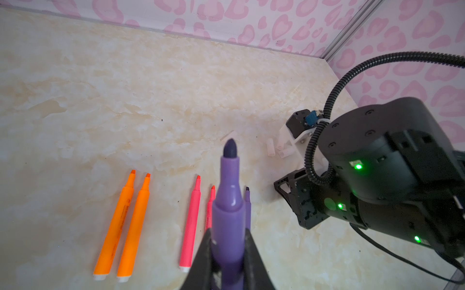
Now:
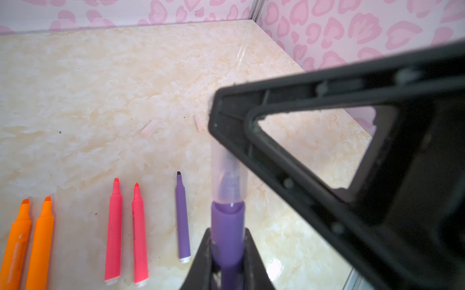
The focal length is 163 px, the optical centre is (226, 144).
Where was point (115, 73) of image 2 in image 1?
[207, 80]
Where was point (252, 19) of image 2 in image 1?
[324, 58]
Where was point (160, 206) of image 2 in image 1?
hidden
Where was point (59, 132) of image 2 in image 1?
[161, 120]
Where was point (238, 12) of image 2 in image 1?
[313, 50]
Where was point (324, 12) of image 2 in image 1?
[407, 73]
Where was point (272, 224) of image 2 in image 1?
[322, 272]
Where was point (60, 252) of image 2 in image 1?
[148, 225]
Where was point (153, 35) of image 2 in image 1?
[240, 54]
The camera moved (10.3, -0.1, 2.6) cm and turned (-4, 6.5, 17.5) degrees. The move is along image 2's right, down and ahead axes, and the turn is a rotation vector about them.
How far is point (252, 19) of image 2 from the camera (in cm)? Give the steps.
Match in image 1: (324, 58)
Lens distortion: small, but non-square pixels can throw off triangulation
Depth ≈ 69.4 cm
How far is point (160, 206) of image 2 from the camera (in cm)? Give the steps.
Match in image 1: hidden, so can't triangulate
Depth ≈ 25.3 cm
